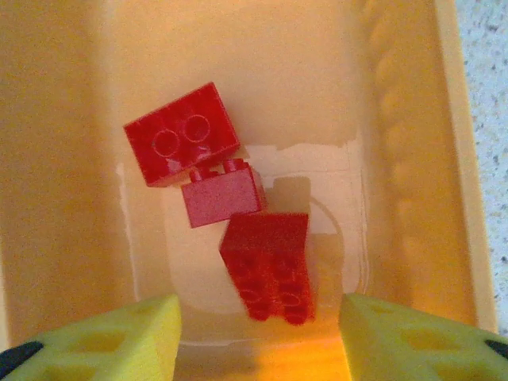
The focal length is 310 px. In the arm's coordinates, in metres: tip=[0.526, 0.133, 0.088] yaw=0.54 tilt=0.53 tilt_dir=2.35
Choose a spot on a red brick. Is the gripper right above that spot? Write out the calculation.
Red brick: pixel (270, 266)
Spot straight below the gripper: (267, 291)
Error right in the picture: about 0.001 m
Error up in the picture: about 0.010 m
Picture right, in the arm's axes = (cos(yaw), sin(yaw)) = (cos(0.54), sin(0.54)) = (0.858, 0.514)
Picture up, in the arm's axes = (-sin(yaw), cos(yaw)) = (-0.514, 0.858)
Move = error right * picture right + error up * picture up = 0.001 * (0.858, 0.514) + 0.010 * (-0.514, 0.858) = (-0.004, 0.009) m
Target = tip + move = (0.526, 0.133) + (-0.004, 0.009) = (0.522, 0.142) m
Length of the move = sqrt((-0.004)^2 + 0.009^2) = 0.010 m
Lined up (within 0.02 m)? 0.010 < 0.02, so yes
